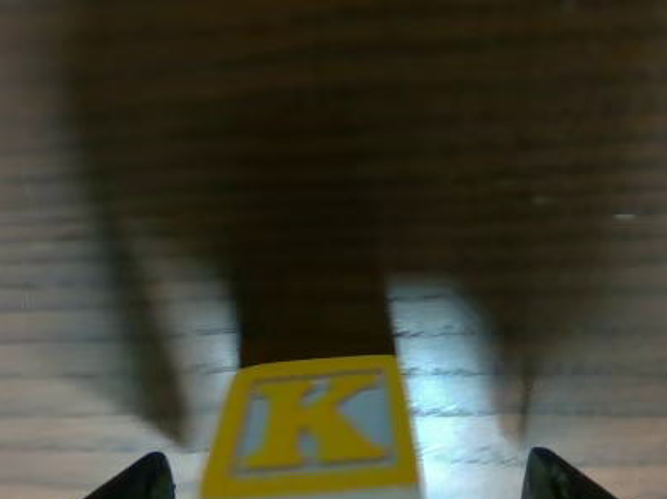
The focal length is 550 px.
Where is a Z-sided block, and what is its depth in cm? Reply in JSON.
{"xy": [312, 494], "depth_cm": 6.9}
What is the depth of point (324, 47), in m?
0.07
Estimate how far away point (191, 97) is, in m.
0.08
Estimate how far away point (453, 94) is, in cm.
7.7
